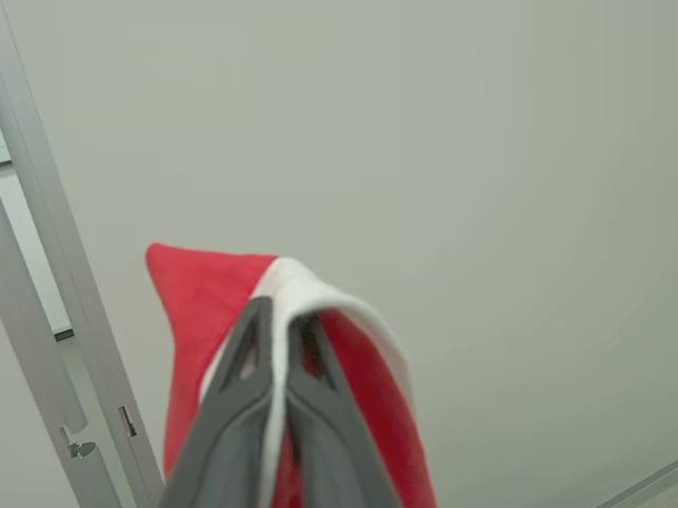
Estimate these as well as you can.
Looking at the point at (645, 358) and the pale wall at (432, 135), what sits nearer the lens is the pale wall at (432, 135).
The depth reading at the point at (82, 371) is forty-six centimetres.
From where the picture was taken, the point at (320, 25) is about fifty-two centimetres away.
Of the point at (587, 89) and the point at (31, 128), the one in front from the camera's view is the point at (31, 128).
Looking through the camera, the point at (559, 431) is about seventy-five centimetres away.
